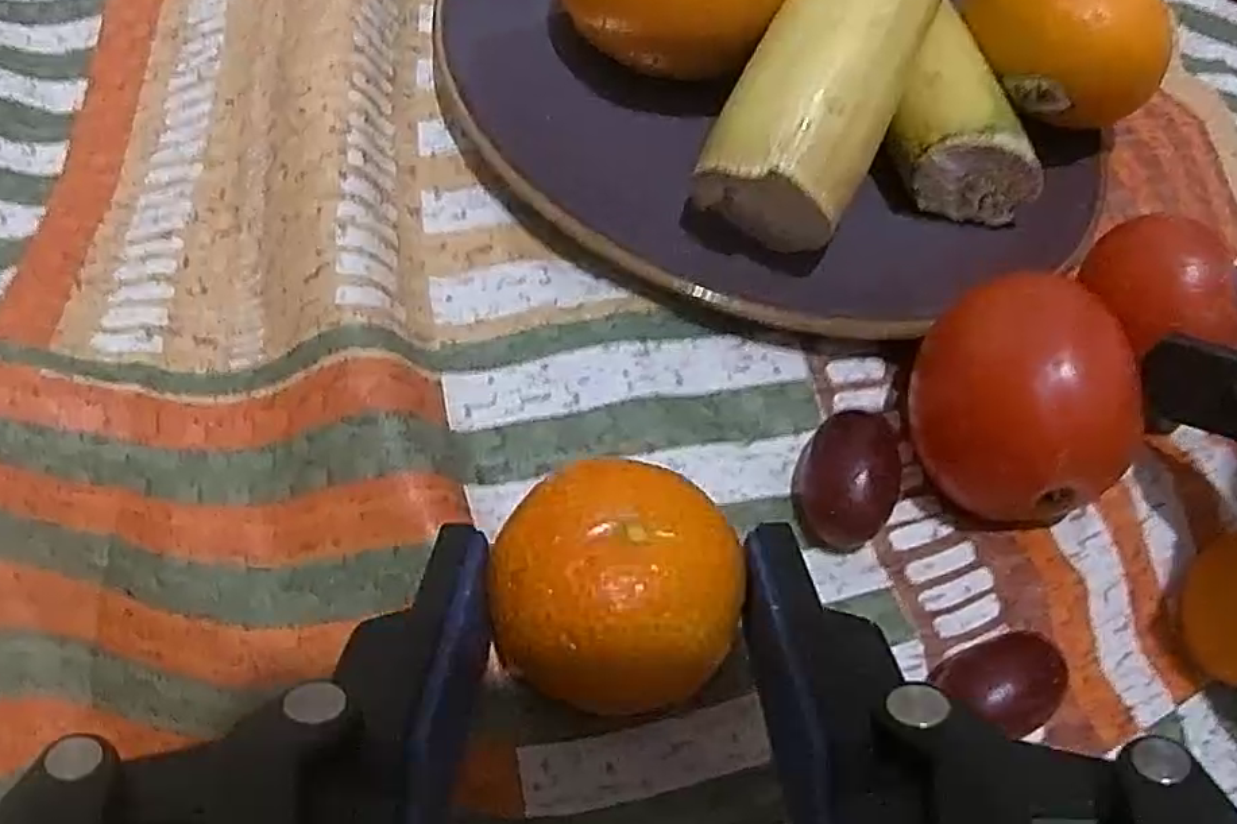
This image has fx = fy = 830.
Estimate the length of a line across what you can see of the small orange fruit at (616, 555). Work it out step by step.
Physical size ≈ 3.5 cm
Edge pixels: (616, 460), (616, 714)
Size in pixels = 714 − 460 = 254 px
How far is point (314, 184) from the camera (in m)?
0.165
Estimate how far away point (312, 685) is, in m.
0.078
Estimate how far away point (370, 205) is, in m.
0.168
